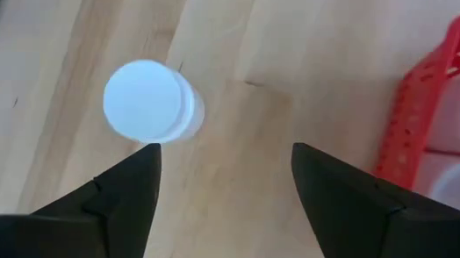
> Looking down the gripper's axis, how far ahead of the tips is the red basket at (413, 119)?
Roughly 3.0 cm.
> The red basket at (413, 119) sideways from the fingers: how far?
Around 8.9 cm right.
